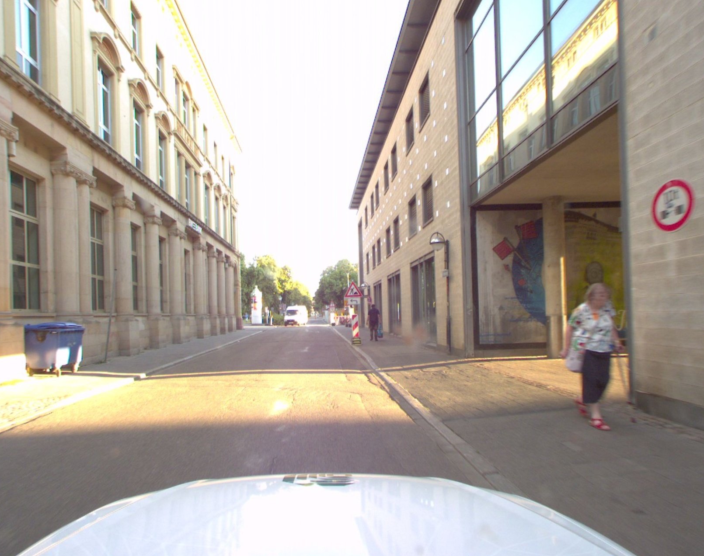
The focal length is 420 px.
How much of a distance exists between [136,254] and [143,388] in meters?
10.6

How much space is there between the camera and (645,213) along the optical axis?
5726 millimetres

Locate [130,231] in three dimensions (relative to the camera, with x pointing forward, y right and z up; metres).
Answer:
(15.92, -8.70, 1.80)

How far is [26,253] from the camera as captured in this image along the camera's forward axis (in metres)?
11.5

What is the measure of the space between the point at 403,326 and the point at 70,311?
13.9m

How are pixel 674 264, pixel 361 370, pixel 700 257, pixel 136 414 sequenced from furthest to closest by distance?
pixel 361 370 > pixel 136 414 > pixel 674 264 > pixel 700 257

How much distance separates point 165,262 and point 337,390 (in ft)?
52.7

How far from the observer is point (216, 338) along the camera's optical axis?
85.8ft

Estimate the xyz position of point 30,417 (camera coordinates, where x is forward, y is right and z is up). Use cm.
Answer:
(632, -529, -225)

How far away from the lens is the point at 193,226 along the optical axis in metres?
24.2

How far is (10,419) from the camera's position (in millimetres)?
6228

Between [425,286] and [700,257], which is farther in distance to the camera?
[425,286]

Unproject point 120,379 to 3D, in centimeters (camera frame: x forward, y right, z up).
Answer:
(1027, -602, -258)

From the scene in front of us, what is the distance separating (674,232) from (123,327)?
621 inches

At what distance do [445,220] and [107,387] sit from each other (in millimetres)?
10611

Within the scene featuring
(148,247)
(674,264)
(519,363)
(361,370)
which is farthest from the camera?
(148,247)

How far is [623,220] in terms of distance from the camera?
241 inches

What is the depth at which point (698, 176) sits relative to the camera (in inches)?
197

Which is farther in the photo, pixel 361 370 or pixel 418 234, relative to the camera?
pixel 418 234

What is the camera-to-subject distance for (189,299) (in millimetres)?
25077

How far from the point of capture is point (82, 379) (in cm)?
985

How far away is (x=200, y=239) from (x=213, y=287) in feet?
14.7

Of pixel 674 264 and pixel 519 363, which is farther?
pixel 519 363
